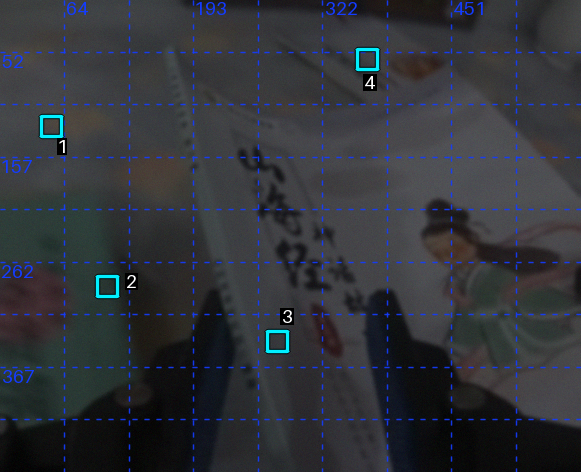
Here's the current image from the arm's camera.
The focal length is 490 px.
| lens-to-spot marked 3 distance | 12 centimeters |
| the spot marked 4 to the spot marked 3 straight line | 46 centimeters |
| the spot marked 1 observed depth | 36 centimeters |
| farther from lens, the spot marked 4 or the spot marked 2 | The spot marked 4 |
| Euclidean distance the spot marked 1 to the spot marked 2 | 21 centimeters |
